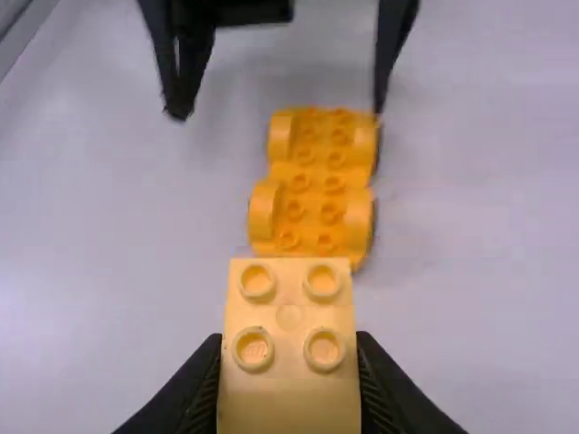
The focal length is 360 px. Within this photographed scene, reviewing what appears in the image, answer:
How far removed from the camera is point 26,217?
212mm

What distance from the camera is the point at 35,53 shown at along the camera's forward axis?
303 mm

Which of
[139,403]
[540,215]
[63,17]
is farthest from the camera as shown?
[63,17]

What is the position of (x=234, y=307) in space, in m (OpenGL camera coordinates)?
(-0.014, -0.023, -0.090)

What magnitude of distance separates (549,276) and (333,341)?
0.127 m

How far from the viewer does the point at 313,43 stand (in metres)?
0.262

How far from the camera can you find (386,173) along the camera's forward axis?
0.643 ft

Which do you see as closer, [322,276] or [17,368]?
[322,276]

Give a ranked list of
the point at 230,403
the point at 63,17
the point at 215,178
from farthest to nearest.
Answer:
the point at 63,17, the point at 215,178, the point at 230,403

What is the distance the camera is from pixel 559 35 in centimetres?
23.6

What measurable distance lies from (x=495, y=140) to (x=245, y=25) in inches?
6.22

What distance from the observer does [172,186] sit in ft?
0.690

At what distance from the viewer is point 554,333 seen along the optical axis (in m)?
0.145

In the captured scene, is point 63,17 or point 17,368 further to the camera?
point 63,17

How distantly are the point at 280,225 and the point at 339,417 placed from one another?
95 mm

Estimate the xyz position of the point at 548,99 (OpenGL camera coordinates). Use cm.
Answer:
(15.1, 6.9, -20.9)

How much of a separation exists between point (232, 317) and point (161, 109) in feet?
0.656

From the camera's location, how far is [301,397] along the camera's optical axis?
81mm

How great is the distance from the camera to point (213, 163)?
0.215 meters

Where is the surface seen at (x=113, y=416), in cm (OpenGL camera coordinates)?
(-7.4, -8.4, -15.0)

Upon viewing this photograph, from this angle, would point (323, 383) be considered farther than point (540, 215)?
No

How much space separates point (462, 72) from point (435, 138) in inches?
2.38

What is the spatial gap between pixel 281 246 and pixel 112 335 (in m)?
0.091
